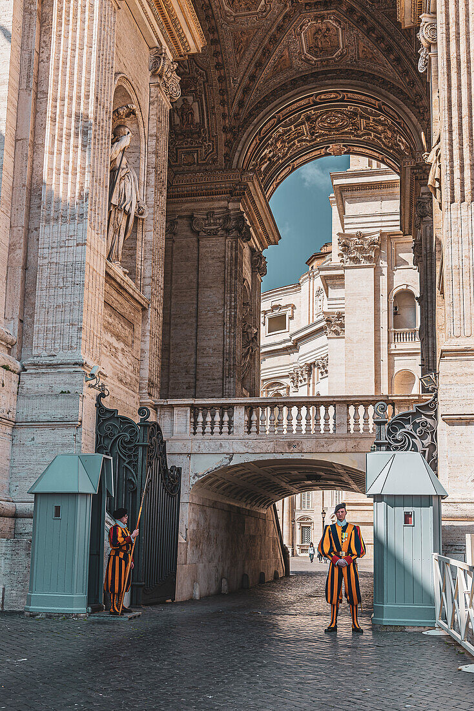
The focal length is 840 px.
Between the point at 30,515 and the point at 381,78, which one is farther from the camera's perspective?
the point at 381,78

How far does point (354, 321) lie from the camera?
4156 centimetres

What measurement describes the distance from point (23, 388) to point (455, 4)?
9437 mm

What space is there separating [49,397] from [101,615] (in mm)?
3812

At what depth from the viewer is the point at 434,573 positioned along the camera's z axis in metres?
10.2

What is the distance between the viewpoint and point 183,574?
1675cm

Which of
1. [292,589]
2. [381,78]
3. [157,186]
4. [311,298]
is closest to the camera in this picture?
[157,186]

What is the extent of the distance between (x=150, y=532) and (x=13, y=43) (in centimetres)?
841

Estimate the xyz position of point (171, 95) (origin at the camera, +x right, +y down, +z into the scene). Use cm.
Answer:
(-152, -602, 1959)

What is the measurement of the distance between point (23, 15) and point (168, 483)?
8.48m

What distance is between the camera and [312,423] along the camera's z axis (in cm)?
2108

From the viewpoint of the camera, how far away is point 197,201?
1089 inches

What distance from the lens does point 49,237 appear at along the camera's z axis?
45.8 feet

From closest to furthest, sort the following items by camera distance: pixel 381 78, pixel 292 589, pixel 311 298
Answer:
1. pixel 292 589
2. pixel 381 78
3. pixel 311 298

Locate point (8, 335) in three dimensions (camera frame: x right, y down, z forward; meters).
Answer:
(-3.62, -0.31, 13.35)

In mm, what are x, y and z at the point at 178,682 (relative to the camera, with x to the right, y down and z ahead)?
(-457, 2554, 6598)

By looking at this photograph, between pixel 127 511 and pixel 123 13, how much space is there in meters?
9.88

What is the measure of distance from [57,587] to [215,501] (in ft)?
31.0

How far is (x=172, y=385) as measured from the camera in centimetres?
2616

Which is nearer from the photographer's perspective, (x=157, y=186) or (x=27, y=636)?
(x=27, y=636)

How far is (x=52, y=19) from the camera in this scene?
1467cm

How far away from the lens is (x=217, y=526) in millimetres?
20281

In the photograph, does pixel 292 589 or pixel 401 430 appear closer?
pixel 401 430
